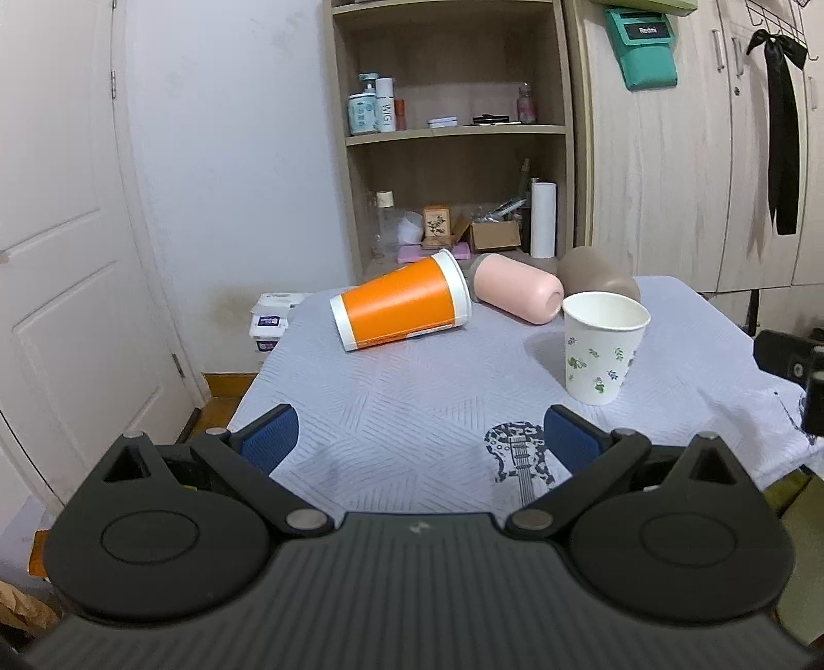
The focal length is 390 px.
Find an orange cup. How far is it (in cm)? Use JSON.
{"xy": [400, 308], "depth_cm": 39.4}
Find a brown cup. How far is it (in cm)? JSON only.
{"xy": [598, 271], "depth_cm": 38.9}
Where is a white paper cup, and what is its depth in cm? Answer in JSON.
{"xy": [604, 346], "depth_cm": 27.4}
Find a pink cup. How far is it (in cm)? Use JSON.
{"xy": [516, 294], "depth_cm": 43.2}
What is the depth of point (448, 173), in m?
1.013
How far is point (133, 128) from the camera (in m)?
0.981
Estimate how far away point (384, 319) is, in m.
0.394
